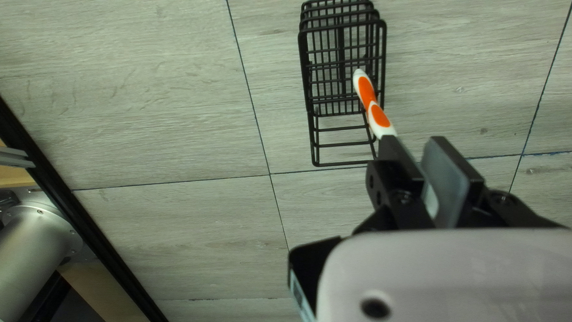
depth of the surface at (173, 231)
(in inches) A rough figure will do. 21 in
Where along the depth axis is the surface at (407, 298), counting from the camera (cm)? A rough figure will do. 7 cm
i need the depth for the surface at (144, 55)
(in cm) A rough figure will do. 34 cm
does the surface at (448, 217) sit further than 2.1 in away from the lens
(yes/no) Yes
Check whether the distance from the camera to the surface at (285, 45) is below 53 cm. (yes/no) Yes
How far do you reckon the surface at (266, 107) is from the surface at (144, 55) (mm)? 142 mm
